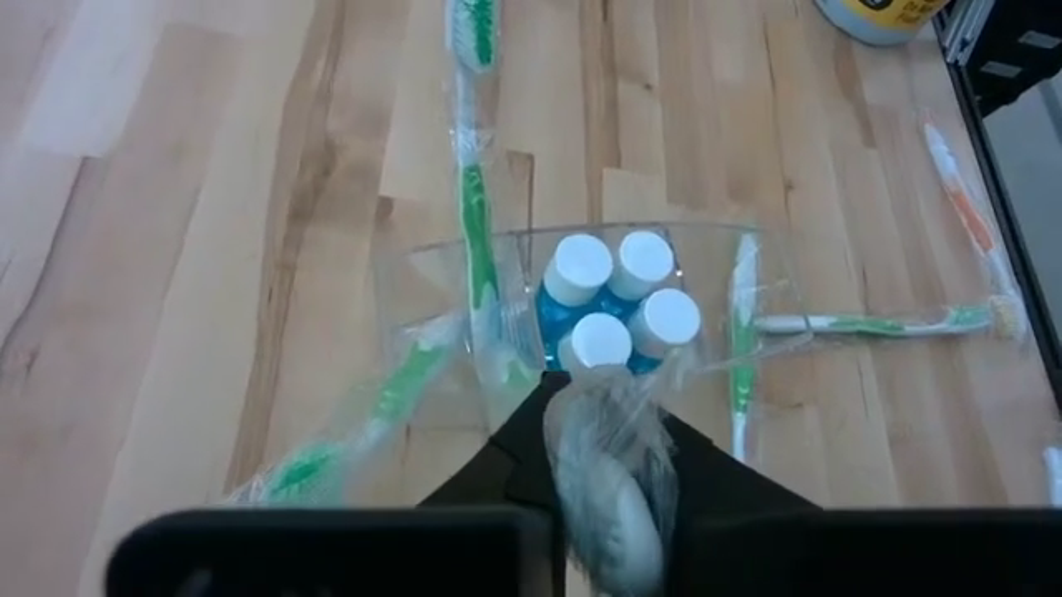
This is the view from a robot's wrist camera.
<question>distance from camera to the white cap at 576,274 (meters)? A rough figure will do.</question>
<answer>about 0.20 m</answer>
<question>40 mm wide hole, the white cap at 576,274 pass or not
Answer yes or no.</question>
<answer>yes</answer>
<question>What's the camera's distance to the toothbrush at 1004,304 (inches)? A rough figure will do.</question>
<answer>about 14 in</answer>
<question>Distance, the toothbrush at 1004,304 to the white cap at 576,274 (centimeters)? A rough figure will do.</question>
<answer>about 35 cm</answer>
